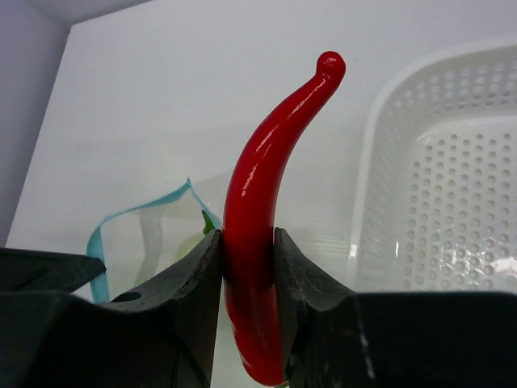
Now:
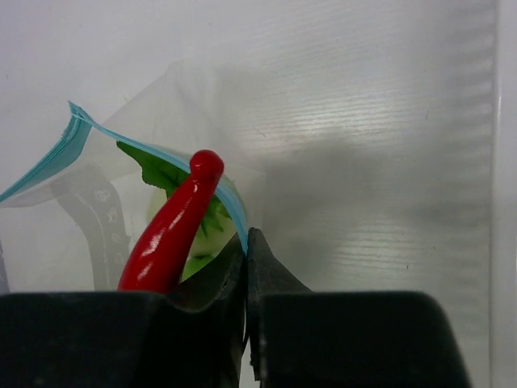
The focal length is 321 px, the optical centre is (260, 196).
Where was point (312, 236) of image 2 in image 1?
hidden
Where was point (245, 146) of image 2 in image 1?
hidden
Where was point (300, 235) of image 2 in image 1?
hidden
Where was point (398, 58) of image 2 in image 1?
[332, 206]
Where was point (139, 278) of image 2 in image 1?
moved
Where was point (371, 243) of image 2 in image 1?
hidden
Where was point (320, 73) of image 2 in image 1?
[291, 203]
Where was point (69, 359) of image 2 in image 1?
on the gripper
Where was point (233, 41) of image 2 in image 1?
hidden
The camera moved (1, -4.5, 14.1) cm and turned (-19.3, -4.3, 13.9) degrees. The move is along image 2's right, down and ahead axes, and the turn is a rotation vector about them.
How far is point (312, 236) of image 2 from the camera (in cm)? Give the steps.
Same point in image 1: hidden, so can't triangulate
Depth: about 23.4 cm
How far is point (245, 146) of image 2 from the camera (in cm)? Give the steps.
Same point in image 1: hidden, so can't triangulate
Depth: about 25.1 cm
